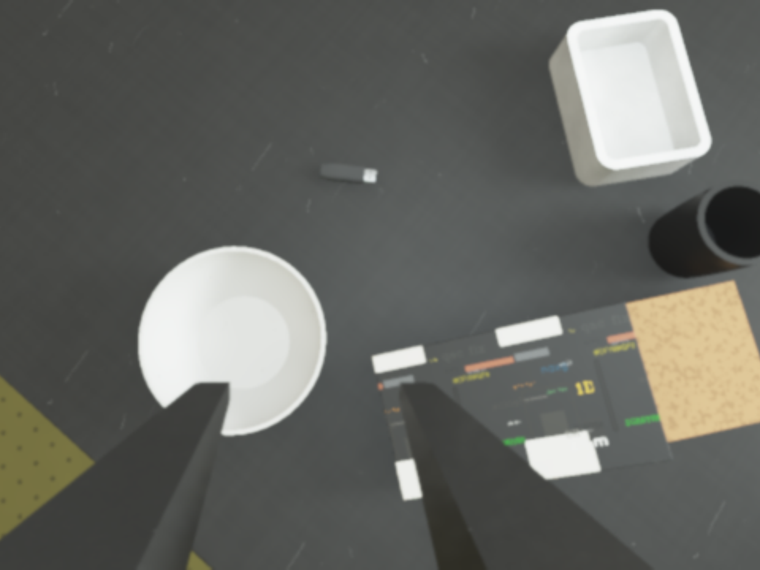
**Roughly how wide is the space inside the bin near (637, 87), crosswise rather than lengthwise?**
roughly 5.6cm

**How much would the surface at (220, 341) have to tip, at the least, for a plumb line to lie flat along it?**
roughly 90 deg

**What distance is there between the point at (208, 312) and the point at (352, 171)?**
roughly 12.3cm

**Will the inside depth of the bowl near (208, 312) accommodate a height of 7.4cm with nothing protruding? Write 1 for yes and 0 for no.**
0

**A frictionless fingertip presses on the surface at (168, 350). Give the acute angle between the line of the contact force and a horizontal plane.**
roughly 33 deg

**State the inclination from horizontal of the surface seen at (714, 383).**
roughly 0 deg

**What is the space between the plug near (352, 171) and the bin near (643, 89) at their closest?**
roughly 12.3cm

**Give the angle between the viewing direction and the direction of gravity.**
roughly 10 deg

